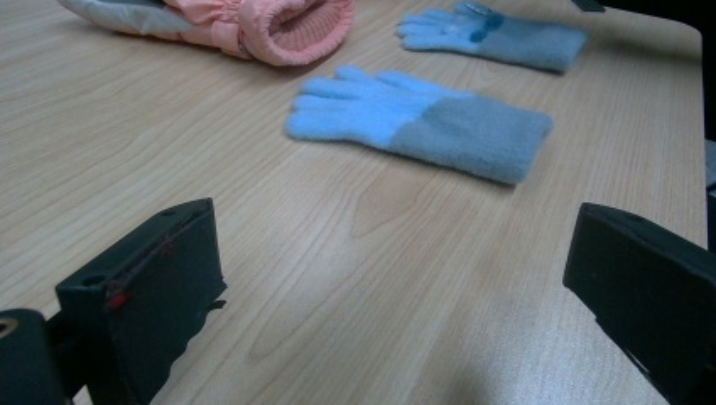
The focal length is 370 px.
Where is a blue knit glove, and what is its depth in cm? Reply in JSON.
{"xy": [451, 129], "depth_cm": 18.4}
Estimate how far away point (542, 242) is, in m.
0.153
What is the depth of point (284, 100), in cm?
22.1
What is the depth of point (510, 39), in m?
0.270
